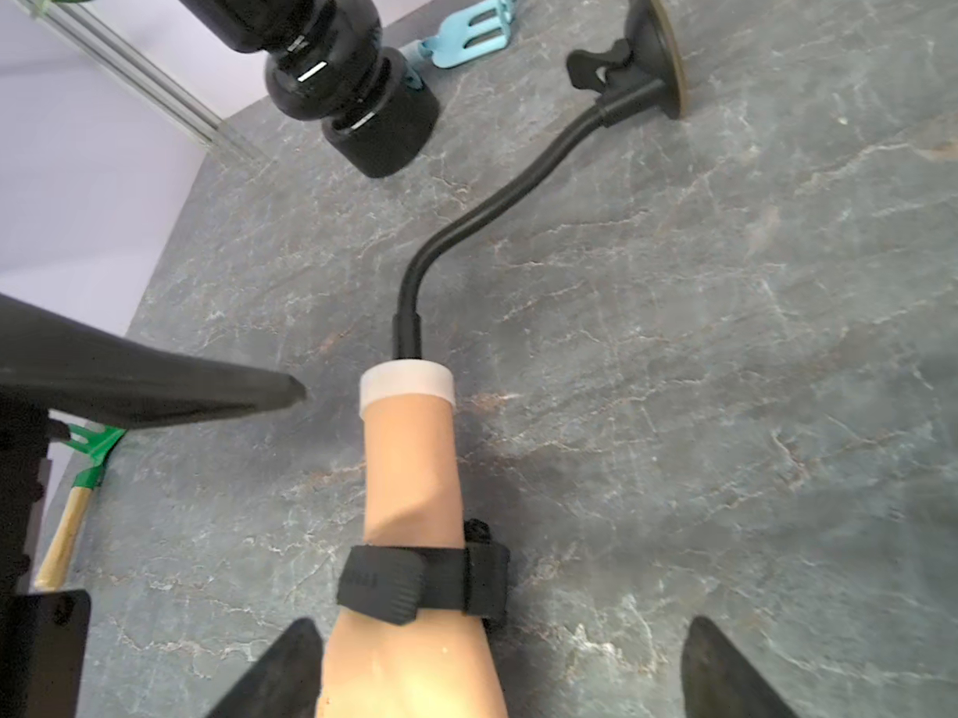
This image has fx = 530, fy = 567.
Q: How far must I translate sideways so my jaws align with the black gooseneck stalk located at x=634, y=75? (Unit: millimeters) Reply in plain English.
A: About 74 millimetres right.
Q: Find the gripper-frame vertical offset from the pointing axis to the black gooseneck stalk located at x=634, y=75. (Unit: millimeters) Reply in plain English.
A: That's 87 millimetres up, gripper frame.
